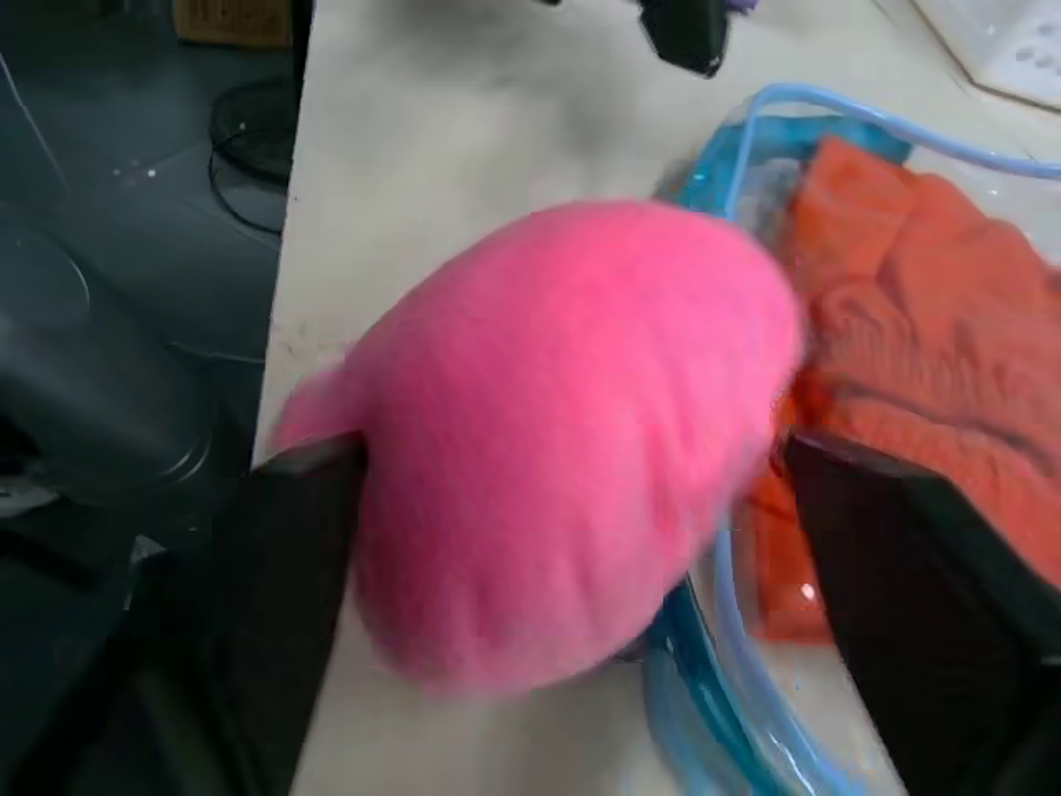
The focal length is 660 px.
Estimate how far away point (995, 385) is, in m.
0.193
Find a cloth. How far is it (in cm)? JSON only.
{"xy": [934, 368], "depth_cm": 19.3}
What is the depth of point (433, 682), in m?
0.099
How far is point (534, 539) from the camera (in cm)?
8.6
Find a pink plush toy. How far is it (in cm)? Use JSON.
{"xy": [561, 398], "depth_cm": 8.9}
